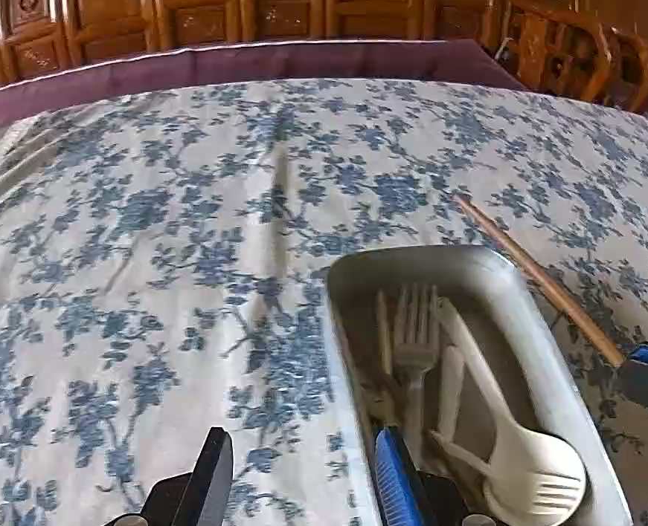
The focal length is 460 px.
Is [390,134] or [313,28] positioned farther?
[313,28]

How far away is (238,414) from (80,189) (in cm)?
30.2

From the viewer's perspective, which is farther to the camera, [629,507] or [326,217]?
[326,217]

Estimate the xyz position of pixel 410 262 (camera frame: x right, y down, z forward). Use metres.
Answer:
(0.054, -0.001, 0.282)

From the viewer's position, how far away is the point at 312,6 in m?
1.081

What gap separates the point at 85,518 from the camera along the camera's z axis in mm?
193

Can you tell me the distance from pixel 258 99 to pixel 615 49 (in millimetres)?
666

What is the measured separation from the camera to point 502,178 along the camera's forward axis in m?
0.443

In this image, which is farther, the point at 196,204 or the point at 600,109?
the point at 600,109

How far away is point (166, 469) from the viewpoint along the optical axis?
220mm

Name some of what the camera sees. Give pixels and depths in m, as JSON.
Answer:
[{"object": "floral-clothed worktop", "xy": [129, 296], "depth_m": 0.306}]

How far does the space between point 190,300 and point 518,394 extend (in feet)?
0.748

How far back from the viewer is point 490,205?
40.7cm

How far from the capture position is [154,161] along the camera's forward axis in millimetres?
442

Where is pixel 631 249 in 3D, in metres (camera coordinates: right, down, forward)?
(0.304, -0.024, 0.380)

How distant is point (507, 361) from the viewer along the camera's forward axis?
282 mm

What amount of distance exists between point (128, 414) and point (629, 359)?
0.845 ft

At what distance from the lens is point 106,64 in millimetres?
1013
